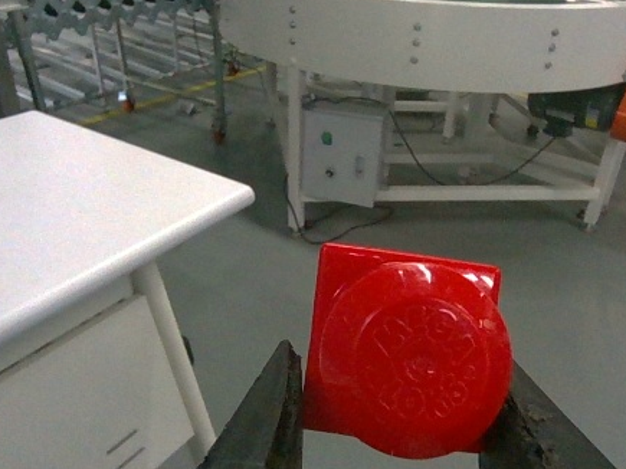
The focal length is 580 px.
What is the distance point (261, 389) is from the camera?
0.084 m

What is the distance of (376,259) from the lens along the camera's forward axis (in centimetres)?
9.3

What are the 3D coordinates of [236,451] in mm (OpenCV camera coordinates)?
(-10, 27, 73)

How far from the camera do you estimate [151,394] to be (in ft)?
2.746

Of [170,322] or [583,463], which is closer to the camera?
[583,463]

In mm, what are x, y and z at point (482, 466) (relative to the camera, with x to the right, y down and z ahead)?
(24, 33, 80)

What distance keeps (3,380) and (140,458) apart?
25.3 cm

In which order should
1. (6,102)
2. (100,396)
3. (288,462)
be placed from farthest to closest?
(6,102), (100,396), (288,462)

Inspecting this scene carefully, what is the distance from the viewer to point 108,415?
2.574 ft

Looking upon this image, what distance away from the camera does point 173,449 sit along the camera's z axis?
881 millimetres

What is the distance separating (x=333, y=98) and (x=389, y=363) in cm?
187.2

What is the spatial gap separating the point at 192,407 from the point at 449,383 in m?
0.877

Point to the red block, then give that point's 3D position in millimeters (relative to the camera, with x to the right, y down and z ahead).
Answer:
(406,350), at (13, 16, 79)

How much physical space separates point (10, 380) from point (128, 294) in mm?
190

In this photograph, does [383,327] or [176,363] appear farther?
[176,363]

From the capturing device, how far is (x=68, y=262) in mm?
589

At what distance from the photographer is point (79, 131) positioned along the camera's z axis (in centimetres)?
88.5

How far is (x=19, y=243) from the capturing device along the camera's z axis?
62.0 cm
